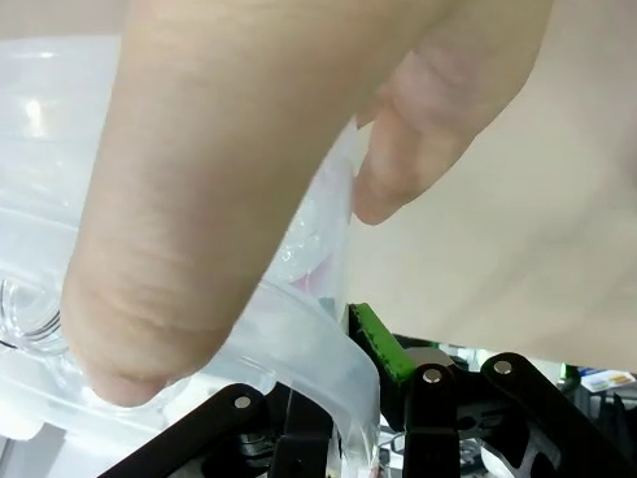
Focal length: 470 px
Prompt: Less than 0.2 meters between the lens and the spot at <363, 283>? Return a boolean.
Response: false

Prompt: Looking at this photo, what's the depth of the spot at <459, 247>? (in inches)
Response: It's 14.2 inches away.

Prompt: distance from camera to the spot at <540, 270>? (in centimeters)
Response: 36.4 centimeters, roughly.

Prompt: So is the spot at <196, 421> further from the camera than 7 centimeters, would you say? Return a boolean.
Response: true

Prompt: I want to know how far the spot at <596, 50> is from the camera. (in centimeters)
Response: 20.1 centimeters from the camera.

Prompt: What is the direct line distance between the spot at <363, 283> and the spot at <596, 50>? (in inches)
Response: It comes to 11.5 inches.

